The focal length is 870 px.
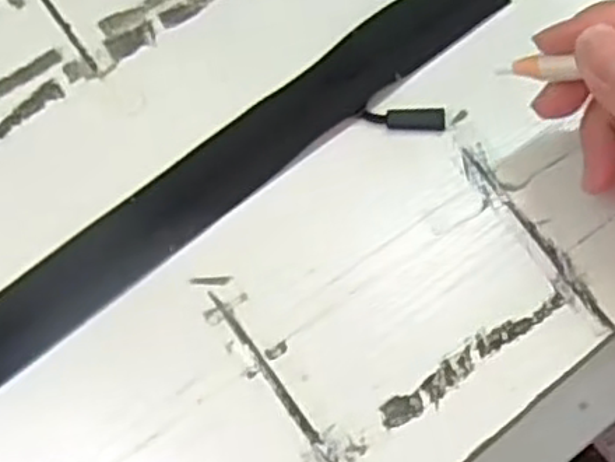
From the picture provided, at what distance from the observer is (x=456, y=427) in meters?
0.313

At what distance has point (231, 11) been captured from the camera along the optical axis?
0.378 metres

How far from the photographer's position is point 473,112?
0.354m

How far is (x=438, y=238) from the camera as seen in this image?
1.107ft

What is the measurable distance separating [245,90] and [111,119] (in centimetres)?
5.6

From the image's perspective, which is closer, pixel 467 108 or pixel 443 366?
pixel 443 366

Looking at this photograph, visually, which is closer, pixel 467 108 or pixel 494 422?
pixel 494 422

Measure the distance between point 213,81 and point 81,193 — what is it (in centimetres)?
7.0

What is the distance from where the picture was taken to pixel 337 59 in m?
0.363

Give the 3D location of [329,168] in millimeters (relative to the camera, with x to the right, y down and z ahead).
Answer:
(9, -25, 348)

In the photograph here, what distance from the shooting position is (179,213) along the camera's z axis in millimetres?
349

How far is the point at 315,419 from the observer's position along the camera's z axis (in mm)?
318

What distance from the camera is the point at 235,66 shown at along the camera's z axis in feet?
1.204

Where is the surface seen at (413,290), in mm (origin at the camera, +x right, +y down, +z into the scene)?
(40, 23, 330)

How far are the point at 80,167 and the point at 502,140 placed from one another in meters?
0.171

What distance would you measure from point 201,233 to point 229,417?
0.237ft

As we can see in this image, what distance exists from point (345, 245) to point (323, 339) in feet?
0.122

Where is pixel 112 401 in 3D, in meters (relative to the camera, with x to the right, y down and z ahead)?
(-0.070, 0.062, 0.326)

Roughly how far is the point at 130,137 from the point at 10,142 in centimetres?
4.8

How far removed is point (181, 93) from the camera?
0.366 meters

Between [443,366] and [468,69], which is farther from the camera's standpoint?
[468,69]
